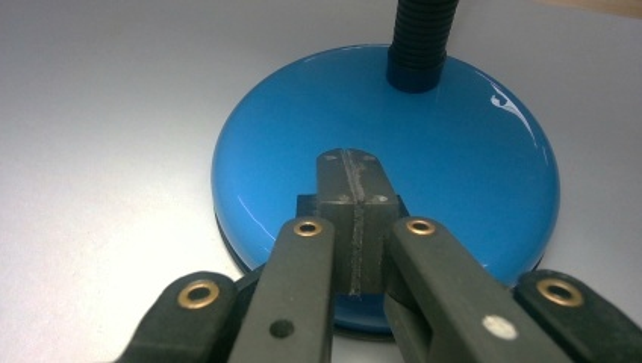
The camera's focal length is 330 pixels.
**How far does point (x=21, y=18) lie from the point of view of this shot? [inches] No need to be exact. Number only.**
10

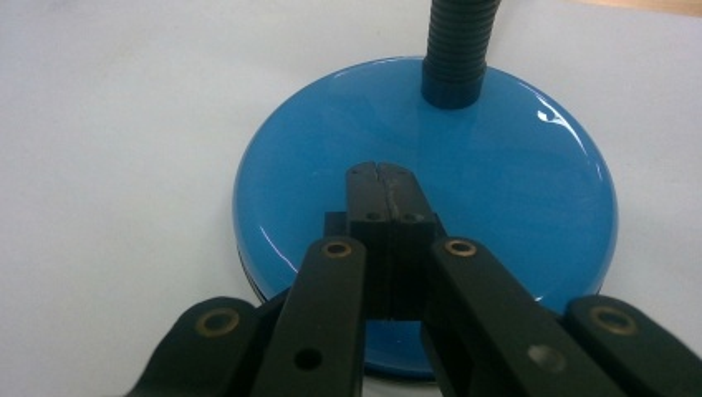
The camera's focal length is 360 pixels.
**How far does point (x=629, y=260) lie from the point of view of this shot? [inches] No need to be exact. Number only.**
5

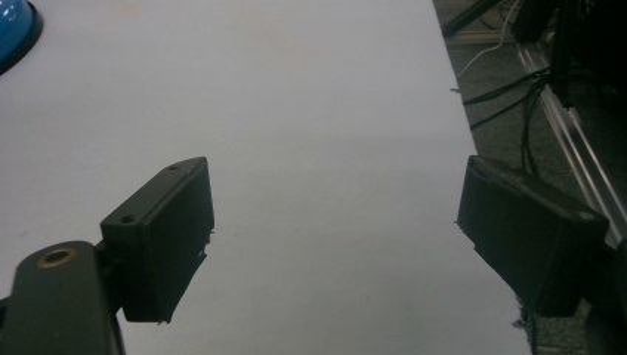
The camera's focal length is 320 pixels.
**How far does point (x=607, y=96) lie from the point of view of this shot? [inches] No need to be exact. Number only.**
46

